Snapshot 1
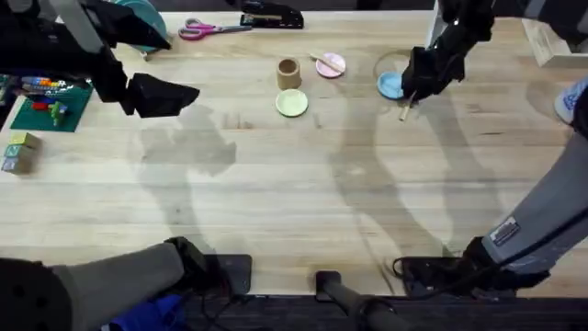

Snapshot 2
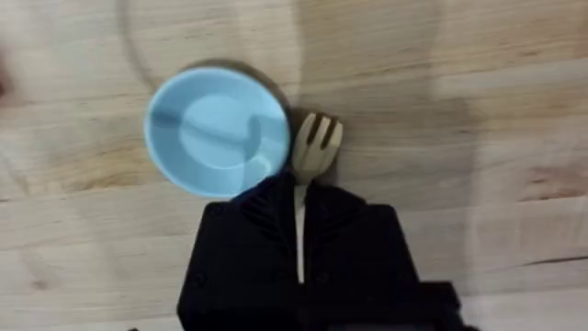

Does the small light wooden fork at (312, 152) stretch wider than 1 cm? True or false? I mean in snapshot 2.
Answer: true
